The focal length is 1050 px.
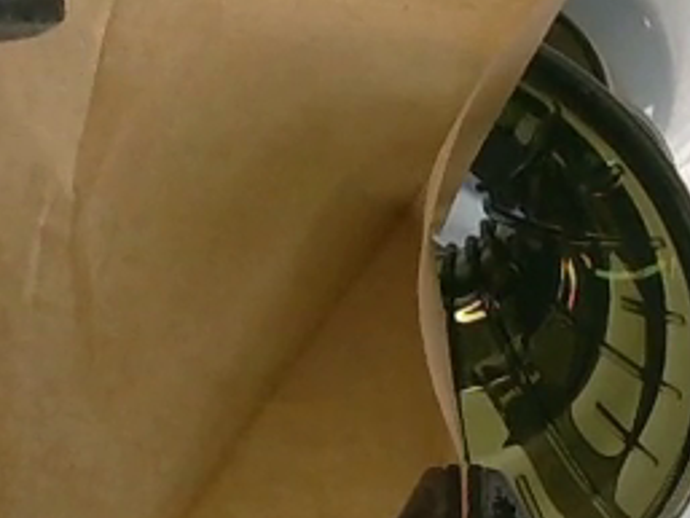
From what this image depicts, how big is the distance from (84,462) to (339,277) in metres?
0.046

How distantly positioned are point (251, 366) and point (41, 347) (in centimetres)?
3.2

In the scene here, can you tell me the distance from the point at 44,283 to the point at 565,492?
0.301ft

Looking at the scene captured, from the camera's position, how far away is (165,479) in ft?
0.521

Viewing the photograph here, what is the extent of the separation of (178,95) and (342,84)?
0.020 m

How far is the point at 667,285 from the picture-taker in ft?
0.498

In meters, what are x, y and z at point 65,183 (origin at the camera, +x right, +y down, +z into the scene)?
(-0.034, -0.009, 0.137)

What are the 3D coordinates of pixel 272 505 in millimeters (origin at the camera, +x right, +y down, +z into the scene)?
(-11, 37, 156)

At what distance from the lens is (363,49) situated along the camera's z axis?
13.2 centimetres

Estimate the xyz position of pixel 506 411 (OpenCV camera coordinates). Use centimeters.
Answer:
(3.0, 2.8, 19.1)

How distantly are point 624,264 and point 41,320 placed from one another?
0.085 m

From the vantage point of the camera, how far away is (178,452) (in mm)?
159

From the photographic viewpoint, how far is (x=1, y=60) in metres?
0.131

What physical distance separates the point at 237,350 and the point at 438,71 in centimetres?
5.4

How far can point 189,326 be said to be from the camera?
15.5 centimetres

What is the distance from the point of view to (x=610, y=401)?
0.564ft

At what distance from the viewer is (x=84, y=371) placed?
149 millimetres

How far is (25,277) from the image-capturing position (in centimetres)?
14.1

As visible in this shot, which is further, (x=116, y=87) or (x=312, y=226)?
(x=312, y=226)
